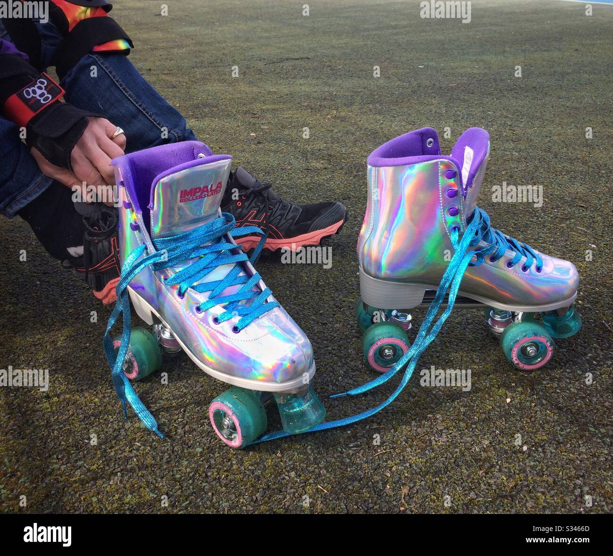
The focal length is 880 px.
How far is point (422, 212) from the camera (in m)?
0.98
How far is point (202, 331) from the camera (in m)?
0.95
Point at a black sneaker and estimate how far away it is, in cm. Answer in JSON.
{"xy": [279, 214], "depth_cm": 126.4}
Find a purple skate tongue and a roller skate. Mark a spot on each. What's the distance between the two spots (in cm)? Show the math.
Purple skate tongue: pixel (471, 164), depth ≈ 99.3 cm
Roller skate: pixel (202, 296), depth ≈ 96.4 cm
Gap across the image ≈ 33.5 cm
Depth gap = 99.3 - 96.4 = 2.9 cm
Straight-line distance = √(gap across the image² + depth gap²) = √(33.5² + 2.9²) = 33.6 cm
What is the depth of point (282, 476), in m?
0.88
